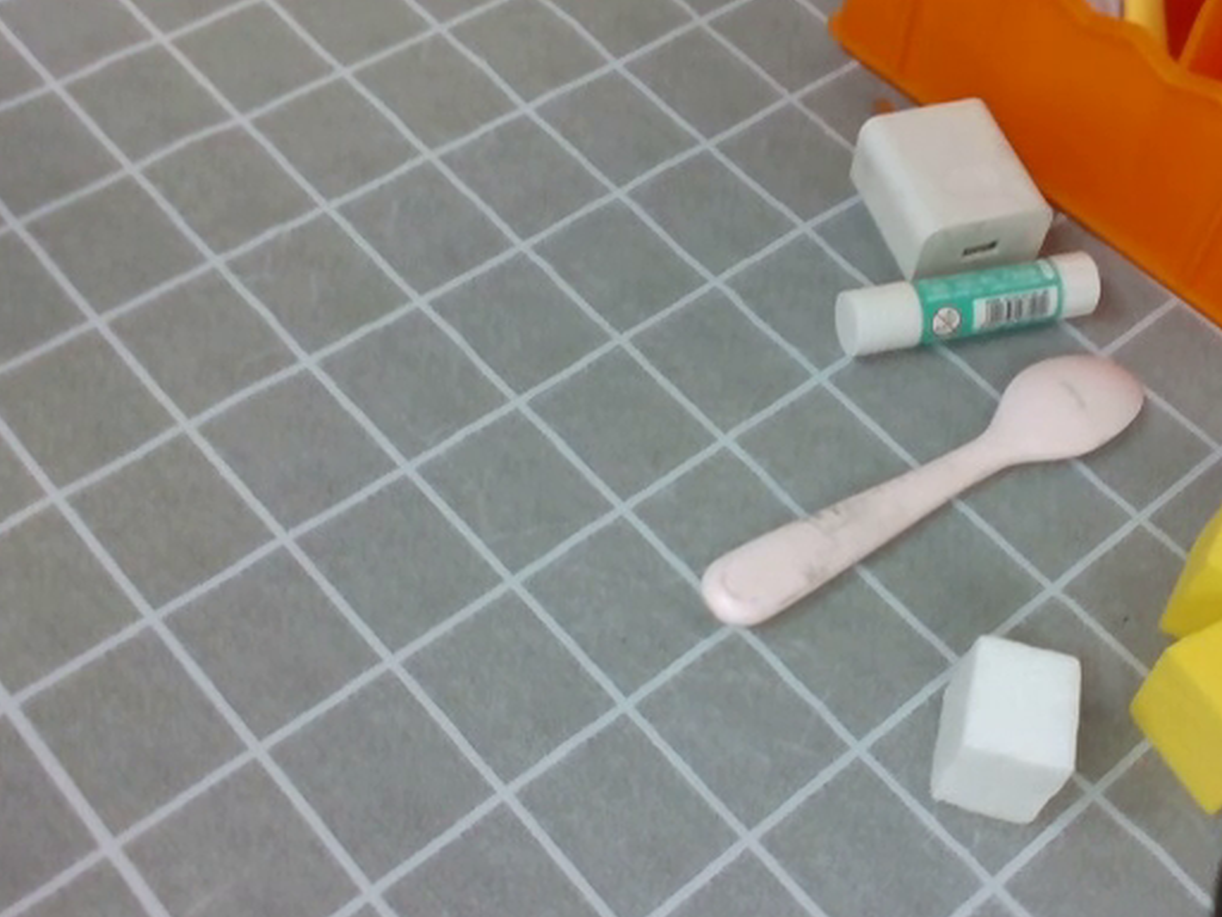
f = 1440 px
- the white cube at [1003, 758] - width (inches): 1.4
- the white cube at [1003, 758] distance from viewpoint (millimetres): 350
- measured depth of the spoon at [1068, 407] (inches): 17.4
